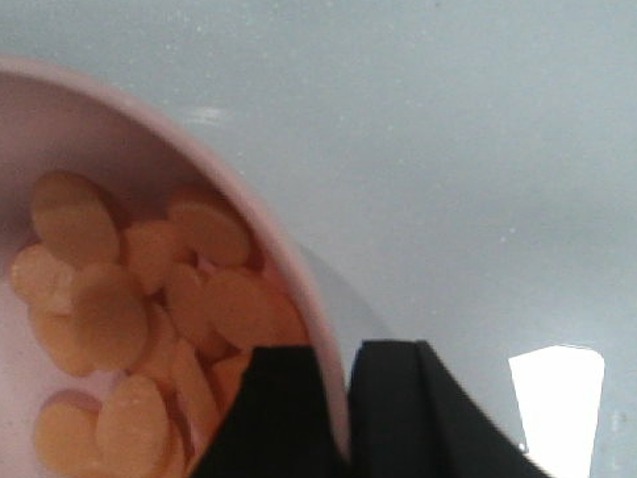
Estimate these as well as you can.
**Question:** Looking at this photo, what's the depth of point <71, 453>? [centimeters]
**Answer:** 16.4

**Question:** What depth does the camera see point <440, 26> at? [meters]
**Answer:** 0.164

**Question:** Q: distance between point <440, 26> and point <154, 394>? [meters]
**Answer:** 0.116

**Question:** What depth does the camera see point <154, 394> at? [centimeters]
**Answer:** 16.1

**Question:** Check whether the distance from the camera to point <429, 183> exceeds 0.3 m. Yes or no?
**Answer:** no

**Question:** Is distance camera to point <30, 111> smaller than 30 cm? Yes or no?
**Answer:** yes

